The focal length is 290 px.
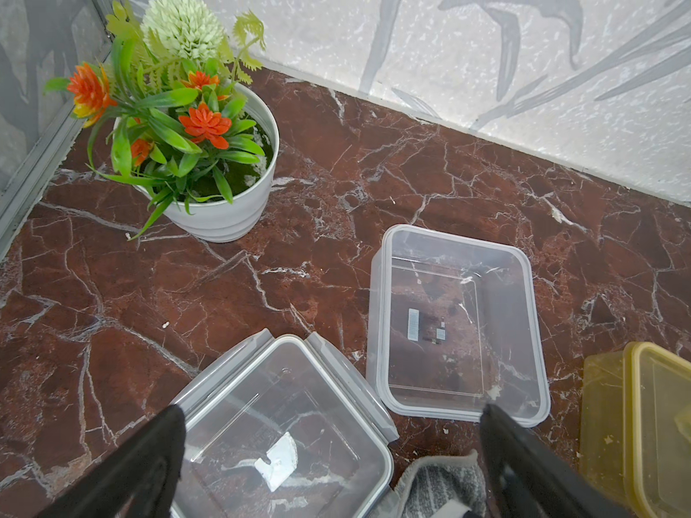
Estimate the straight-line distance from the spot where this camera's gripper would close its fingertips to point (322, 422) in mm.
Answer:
228

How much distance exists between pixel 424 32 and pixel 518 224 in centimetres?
29.0

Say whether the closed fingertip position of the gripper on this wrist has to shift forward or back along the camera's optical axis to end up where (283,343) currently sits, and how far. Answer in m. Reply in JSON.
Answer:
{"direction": "forward", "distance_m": 0.209}

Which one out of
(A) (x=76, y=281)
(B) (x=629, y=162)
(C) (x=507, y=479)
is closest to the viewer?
(C) (x=507, y=479)

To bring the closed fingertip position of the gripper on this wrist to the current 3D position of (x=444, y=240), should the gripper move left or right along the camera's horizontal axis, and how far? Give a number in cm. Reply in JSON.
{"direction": "right", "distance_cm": 11.4}

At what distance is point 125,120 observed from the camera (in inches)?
6.35

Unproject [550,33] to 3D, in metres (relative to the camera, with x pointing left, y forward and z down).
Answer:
(-0.264, 0.384, -0.274)

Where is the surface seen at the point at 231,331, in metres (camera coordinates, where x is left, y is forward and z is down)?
(0.121, 0.303, 0.072)

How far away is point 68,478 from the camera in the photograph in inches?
9.22

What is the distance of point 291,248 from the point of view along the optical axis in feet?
1.144

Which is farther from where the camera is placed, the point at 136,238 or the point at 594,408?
the point at 594,408

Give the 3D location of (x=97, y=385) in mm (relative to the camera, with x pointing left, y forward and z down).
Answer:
(229, 259, 110)

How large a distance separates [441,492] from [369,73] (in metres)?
0.511

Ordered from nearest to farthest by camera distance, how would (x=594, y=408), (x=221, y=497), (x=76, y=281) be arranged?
(x=221, y=497), (x=76, y=281), (x=594, y=408)

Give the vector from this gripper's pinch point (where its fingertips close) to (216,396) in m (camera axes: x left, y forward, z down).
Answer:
(0.122, 0.181, 0.075)

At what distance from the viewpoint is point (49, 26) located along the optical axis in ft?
1.130

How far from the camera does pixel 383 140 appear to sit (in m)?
0.439

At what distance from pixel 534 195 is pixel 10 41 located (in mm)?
709

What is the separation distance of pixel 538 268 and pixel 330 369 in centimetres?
33.5

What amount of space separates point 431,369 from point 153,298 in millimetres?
314

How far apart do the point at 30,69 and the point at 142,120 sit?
0.334m

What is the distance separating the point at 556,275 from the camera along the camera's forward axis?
0.436 meters

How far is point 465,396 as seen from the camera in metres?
0.343

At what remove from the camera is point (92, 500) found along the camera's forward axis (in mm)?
59

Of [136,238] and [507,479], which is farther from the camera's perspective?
[136,238]

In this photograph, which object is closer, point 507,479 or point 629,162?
point 507,479

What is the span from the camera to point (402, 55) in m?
0.429
